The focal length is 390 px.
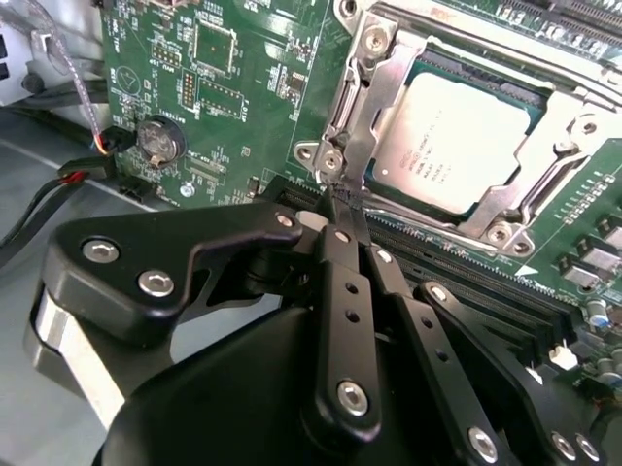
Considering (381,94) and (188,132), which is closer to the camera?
(381,94)

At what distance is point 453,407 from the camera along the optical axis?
2.78 inches

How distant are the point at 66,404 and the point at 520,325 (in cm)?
18.3

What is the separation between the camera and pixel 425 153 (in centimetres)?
13.3

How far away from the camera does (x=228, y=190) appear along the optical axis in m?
0.186

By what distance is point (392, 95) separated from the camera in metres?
0.126

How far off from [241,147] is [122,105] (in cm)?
6.1

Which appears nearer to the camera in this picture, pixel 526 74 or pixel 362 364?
pixel 362 364

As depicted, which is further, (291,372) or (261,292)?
(261,292)

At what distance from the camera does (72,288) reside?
6.8 cm

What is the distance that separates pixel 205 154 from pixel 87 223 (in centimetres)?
10.6

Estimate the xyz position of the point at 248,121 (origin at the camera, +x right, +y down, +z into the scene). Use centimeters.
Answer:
(-2.5, -4.5, 15.9)

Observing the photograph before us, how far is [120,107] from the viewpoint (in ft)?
0.583

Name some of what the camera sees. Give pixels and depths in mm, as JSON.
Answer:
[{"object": "thin metal locking lever", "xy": [319, 176], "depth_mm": 165}, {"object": "small square cpu", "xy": [457, 147], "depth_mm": 128}, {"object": "thin silvery metal cpu cover", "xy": [381, 82], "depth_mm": 125}]

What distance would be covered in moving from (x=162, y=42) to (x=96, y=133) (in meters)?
0.049

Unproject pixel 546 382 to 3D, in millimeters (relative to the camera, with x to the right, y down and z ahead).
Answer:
(116, 75, 187)

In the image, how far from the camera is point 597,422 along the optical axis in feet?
0.559

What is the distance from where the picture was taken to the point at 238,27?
137mm
